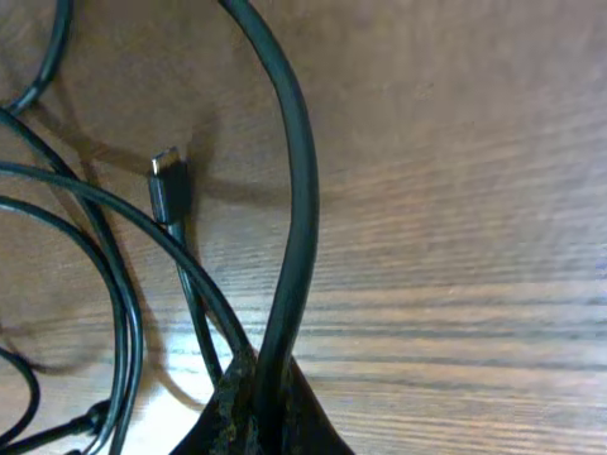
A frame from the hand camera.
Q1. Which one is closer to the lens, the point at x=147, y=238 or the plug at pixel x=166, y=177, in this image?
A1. The plug at pixel x=166, y=177 is nearer the lens.

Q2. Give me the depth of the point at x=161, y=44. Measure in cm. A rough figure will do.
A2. 14 cm from the camera.

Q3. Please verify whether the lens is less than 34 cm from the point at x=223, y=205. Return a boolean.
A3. true

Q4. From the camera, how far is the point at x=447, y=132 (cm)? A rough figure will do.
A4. Looks like 12 cm.

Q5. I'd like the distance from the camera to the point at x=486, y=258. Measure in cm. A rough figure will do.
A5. Around 12 cm.

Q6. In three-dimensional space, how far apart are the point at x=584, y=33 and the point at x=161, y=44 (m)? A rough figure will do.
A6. It's about 0.13 m.

